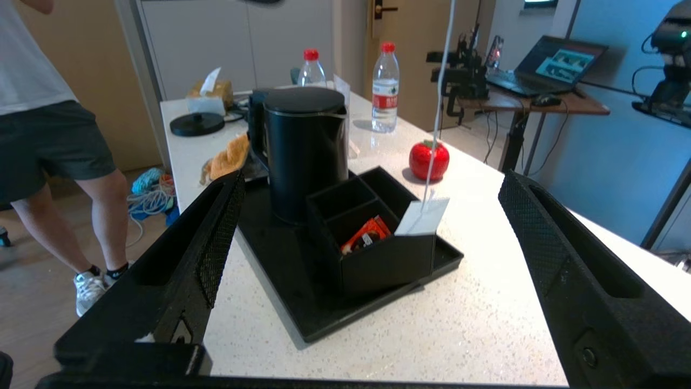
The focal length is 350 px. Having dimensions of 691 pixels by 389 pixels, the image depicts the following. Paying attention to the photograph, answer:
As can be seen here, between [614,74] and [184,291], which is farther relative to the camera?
[614,74]

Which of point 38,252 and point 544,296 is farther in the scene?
point 38,252

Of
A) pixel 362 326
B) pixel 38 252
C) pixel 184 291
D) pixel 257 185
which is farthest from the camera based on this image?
pixel 38 252

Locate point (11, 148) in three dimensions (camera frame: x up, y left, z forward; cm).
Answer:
(14.8, 99.9, 102.1)

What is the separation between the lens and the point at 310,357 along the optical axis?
0.366m

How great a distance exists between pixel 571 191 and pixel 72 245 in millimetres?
2178

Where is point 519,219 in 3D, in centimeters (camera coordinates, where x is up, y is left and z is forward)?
(-0.7, -5.4, 11.0)

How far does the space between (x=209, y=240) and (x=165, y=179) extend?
244.4 cm

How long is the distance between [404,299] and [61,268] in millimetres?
1985

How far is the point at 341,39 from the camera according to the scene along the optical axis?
2.384m

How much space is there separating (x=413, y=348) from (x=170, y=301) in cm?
34.9

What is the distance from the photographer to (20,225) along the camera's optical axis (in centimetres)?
203.0

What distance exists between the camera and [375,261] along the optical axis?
39.8 centimetres

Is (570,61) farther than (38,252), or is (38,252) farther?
(38,252)

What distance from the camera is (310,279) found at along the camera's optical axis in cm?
45.7

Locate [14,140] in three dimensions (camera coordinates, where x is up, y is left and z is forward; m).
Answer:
(0.172, 0.985, 1.017)

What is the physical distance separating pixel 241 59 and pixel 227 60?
0.087 meters

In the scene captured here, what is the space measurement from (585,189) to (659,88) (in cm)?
55.7

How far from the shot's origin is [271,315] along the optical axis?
41.6cm

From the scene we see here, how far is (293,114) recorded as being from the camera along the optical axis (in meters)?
0.477

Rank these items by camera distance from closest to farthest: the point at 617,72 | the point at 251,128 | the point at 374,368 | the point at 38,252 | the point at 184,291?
the point at 184,291 < the point at 374,368 < the point at 251,128 < the point at 617,72 < the point at 38,252

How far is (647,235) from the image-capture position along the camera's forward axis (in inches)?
53.22

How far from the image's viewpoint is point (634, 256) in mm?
489
